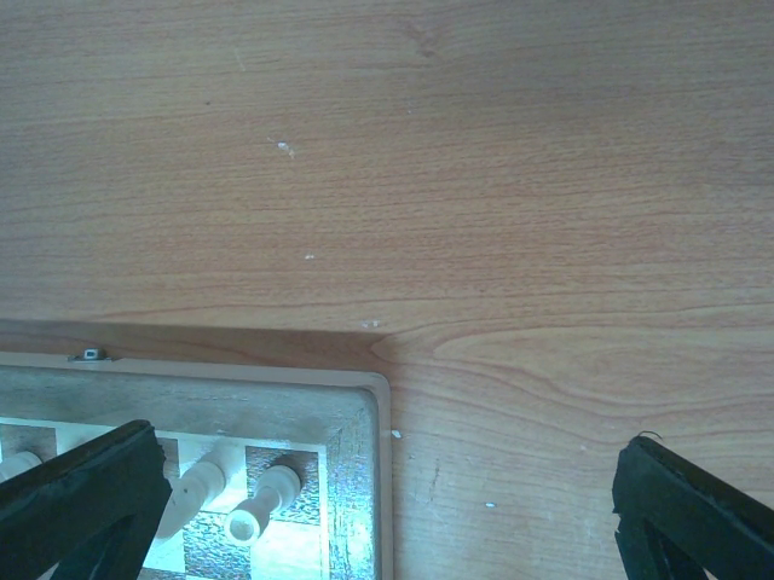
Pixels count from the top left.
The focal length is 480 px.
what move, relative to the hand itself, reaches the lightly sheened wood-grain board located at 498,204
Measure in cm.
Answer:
Roughly 4cm right, 2cm up and 11cm forward.
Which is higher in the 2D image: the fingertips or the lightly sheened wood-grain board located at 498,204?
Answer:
In the 2D image, the lightly sheened wood-grain board located at 498,204 appears higher than the fingertips.
